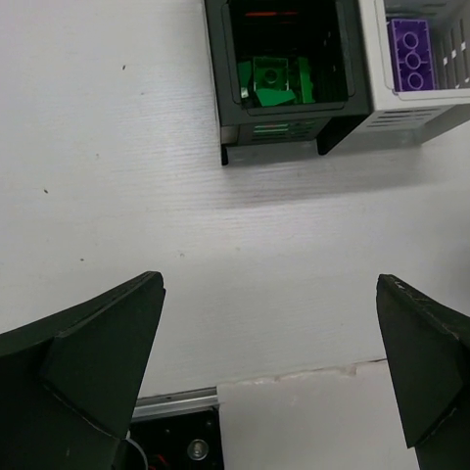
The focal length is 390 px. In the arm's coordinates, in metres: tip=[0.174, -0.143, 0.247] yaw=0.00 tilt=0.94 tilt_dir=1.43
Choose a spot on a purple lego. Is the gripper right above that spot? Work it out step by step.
Purple lego: at (409, 36)
Going straight down, the gripper lands at: (233, 266)
Gap right in the image ~ 0.130 m
Gap up in the image ~ 0.183 m
Image right, in the arm's axes = (cos(yaw), sin(yaw)) = (cos(0.00), sin(0.00)) = (1.000, 0.000)
Image up, in the arm's axes = (-sin(yaw), cos(yaw)) = (0.000, 1.000)
Move = gap right * image right + gap up * image up = 0.130 * (1.000, 0.000) + 0.183 * (0.000, 1.000) = (0.130, 0.183) m
Goal = tip + move = (0.174, -0.143) + (0.130, 0.183) = (0.304, 0.040) m
Length of the move = sqrt(0.130**2 + 0.183**2) = 0.224 m
Lined up (within 0.02 m)? 0.224 >= 0.02, so no
